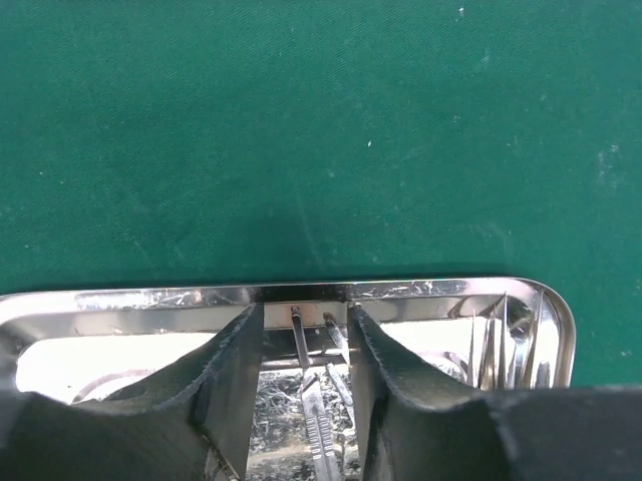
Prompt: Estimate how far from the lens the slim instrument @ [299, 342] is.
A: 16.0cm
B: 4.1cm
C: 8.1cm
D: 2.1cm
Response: A

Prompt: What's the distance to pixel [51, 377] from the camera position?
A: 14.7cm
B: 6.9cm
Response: A

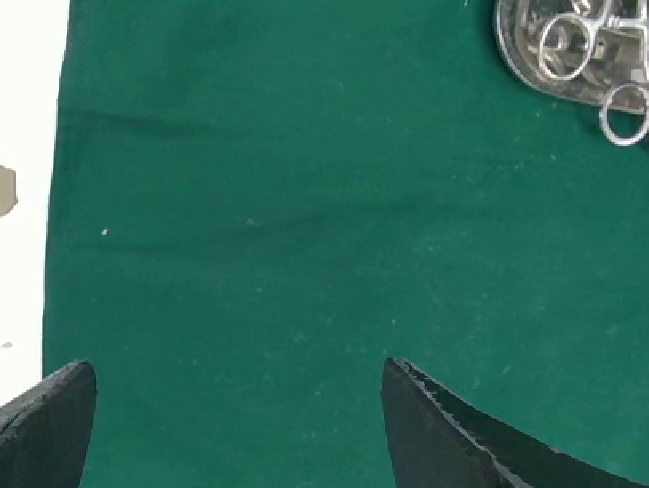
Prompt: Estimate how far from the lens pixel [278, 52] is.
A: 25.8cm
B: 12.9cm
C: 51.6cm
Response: A

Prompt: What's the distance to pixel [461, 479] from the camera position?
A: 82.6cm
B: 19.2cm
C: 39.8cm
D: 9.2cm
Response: D

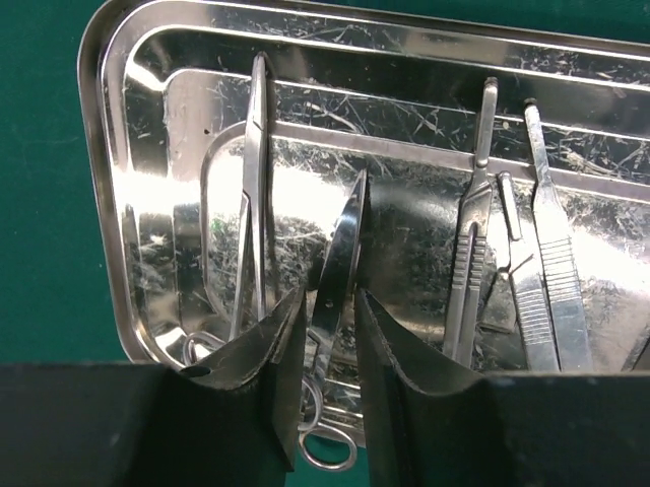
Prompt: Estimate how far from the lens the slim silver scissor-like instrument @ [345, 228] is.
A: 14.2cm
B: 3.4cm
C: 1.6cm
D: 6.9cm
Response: A

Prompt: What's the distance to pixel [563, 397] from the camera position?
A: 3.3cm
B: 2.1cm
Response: A

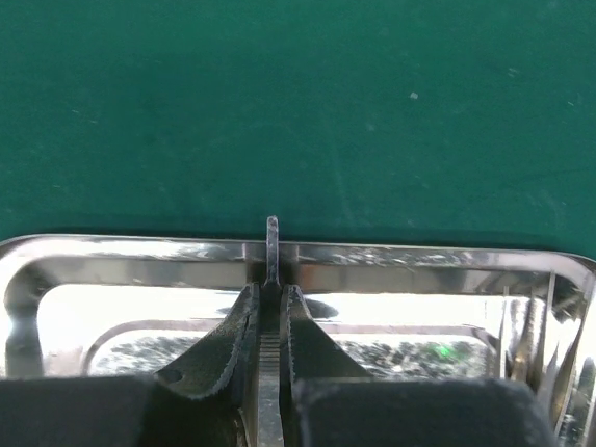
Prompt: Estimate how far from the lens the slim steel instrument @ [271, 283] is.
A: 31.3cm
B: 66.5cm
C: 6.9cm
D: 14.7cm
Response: D

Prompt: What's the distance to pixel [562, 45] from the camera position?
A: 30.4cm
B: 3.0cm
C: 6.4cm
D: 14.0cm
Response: D

